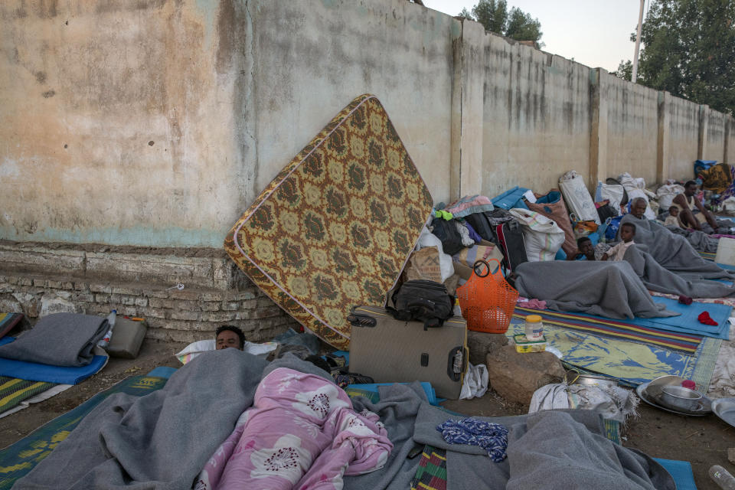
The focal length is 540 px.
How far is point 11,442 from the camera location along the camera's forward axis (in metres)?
3.09

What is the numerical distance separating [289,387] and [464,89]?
5188 millimetres

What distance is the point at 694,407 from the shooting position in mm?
3273

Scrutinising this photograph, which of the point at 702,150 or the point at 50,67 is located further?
the point at 702,150

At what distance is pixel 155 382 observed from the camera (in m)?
3.78

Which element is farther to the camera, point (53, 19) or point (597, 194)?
point (597, 194)

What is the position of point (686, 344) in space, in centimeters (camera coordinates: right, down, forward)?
(265, 82, 446)

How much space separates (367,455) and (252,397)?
2.32ft

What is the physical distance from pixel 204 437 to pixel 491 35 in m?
6.69

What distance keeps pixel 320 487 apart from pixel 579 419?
142 centimetres

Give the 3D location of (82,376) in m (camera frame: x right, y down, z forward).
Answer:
(-2.09, 0.96, 3.92)

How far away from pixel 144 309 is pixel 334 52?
2.90 meters

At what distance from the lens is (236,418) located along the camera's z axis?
269cm

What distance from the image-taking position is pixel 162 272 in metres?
4.50

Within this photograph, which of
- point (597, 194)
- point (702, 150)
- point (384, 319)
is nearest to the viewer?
point (384, 319)

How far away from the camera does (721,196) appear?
46.4 ft

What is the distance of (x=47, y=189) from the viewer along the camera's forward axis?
5.11 m

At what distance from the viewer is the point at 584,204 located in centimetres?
923

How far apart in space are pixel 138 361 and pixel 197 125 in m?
1.95

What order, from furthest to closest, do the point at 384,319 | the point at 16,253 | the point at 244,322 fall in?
the point at 16,253 > the point at 244,322 > the point at 384,319

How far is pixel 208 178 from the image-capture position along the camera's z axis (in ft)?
14.3

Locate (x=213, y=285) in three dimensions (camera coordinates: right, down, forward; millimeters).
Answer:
(-1250, 327, 4363)

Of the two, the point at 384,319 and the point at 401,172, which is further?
the point at 401,172
